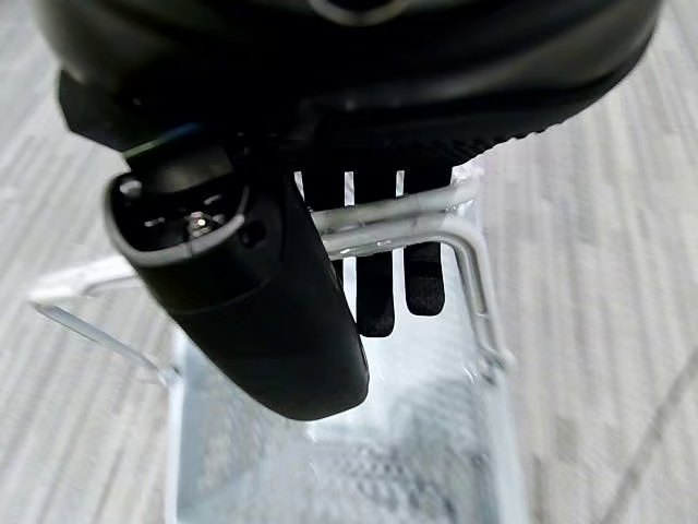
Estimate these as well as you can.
which one is more distant point (585,228) or point (43,355)
Use a full sentence.
Answer: Ranking point (585,228) and point (43,355) by depth, the farther comes out as point (43,355).
How far does point (32,356) lie from the point of view of this shot? Use a full sentence.
Answer: In this image, the depth of point (32,356) is roughly 82cm.
Roughly how far is point (674,246) from point (639,496) in the actual scene? Use a full sentence.
Answer: The segment joining point (674,246) and point (639,496) has a length of 46cm.
How far away does point (639,496) sit from the point where this was shot? Use a full sentence.
Answer: In camera coordinates, point (639,496) has a depth of 48cm.
If you measured from the camera, would point (614,269) or point (552,43) be closer? Use a full sentence.
Answer: Between point (552,43) and point (614,269), the nearer to the camera turns out to be point (552,43).
